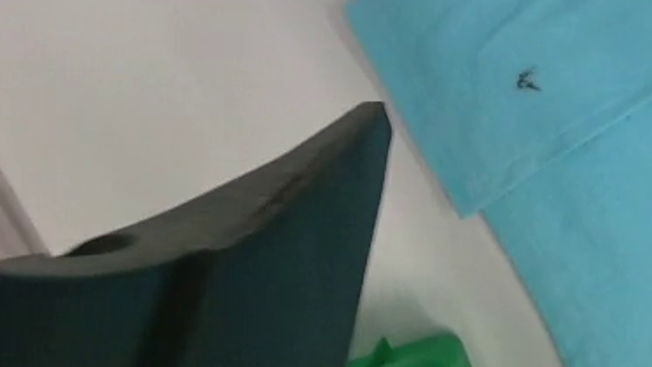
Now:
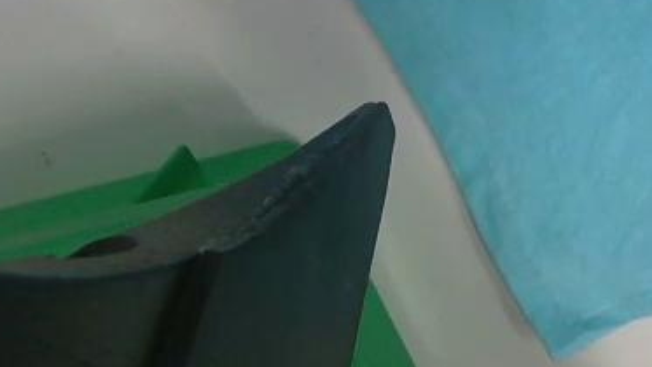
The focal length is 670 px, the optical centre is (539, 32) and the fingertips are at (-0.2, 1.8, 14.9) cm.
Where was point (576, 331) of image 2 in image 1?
out of view
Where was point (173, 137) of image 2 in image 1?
[379, 332]
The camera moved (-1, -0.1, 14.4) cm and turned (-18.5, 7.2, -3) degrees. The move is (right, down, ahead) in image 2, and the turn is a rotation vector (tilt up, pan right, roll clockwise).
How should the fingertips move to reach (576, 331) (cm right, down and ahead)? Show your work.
Same point in image 1: out of view, so can't triangulate
Estimated depth ≈ 27.0 cm
Right of the camera ≈ 1.5 cm
Down from the camera ≈ 12.2 cm
From the fingertips = (right, down, depth) − fingertips = (1.5, 12.2, 27.0) − (-0.2, 1.8, 14.9) = (1.7, 10.4, 12.1) cm
Between the fingers? no
